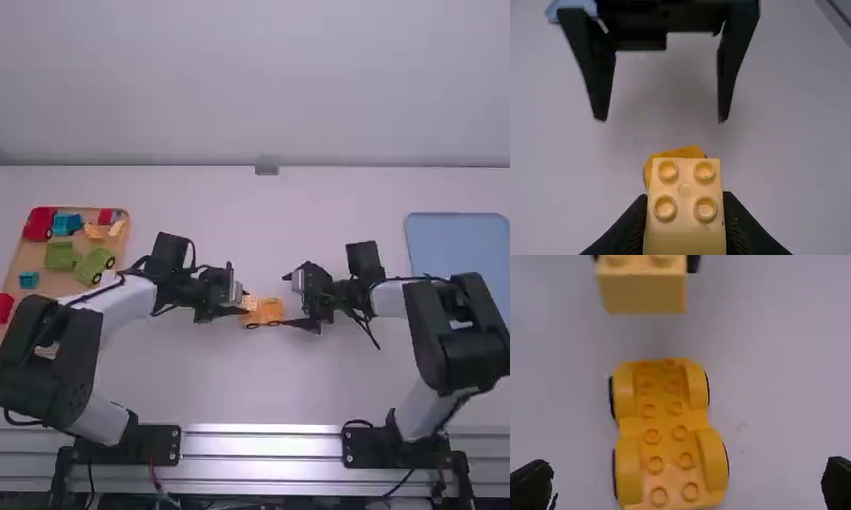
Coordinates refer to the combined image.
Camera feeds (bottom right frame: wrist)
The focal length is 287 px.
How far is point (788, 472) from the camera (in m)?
0.175
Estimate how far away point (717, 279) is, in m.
0.288
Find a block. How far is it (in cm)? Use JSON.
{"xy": [643, 291], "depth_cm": 10.4}
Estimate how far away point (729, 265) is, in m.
0.305
